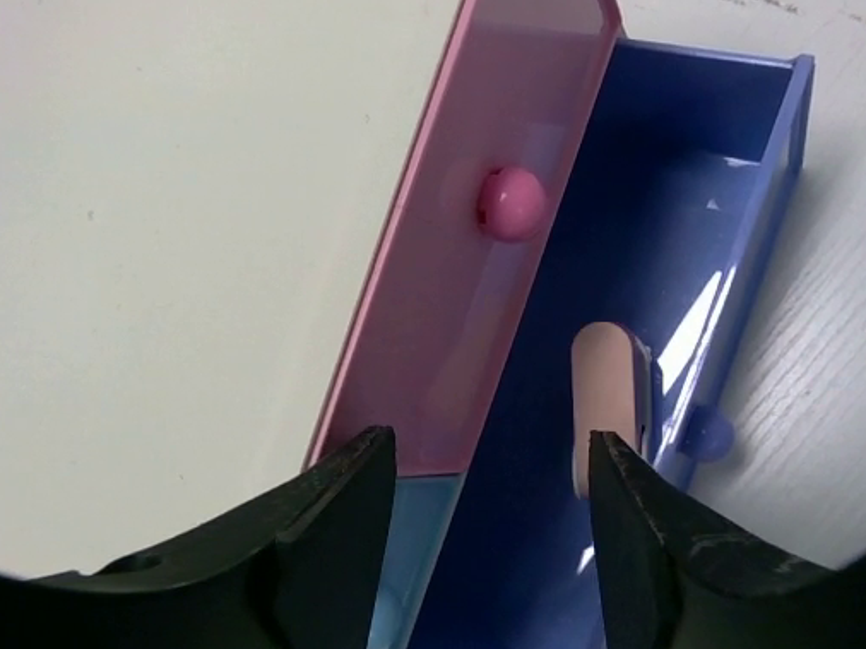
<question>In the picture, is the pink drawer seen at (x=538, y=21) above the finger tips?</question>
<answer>yes</answer>
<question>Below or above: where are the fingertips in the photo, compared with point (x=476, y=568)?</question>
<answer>above</answer>
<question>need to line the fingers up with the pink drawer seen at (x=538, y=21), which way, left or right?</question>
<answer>right</answer>
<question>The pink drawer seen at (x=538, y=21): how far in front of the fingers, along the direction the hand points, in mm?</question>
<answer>87</answer>
